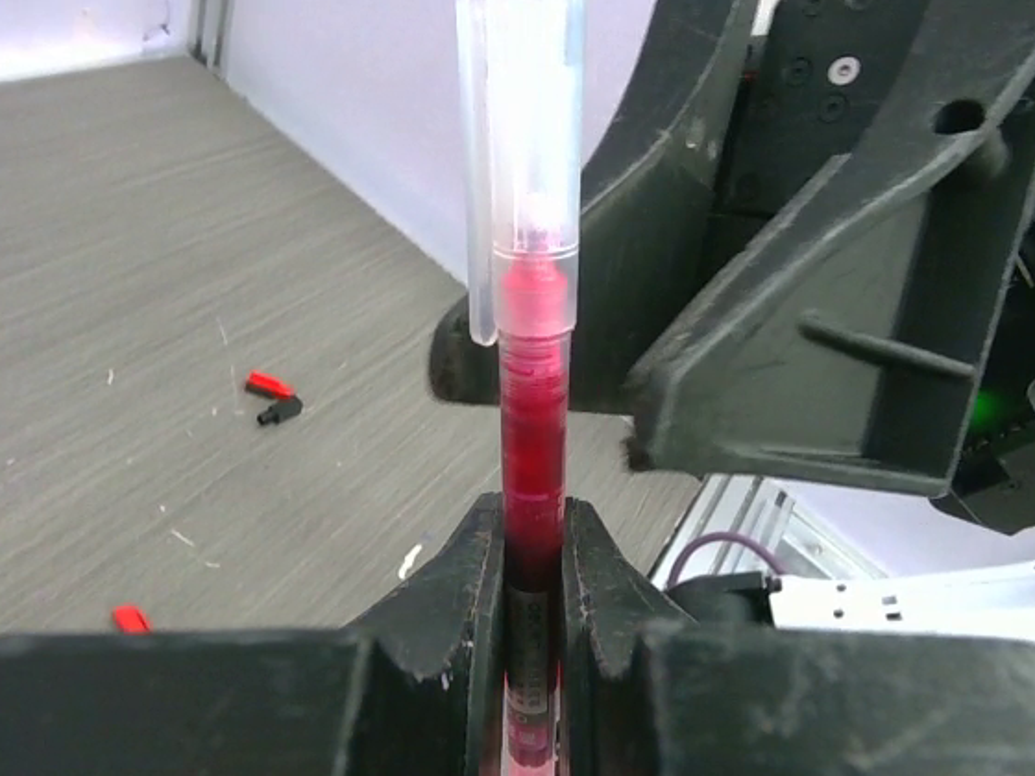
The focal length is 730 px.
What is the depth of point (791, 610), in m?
0.428
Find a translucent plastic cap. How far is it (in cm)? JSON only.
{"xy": [520, 32], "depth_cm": 7.9}
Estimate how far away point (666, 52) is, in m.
0.159
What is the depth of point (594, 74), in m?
0.621
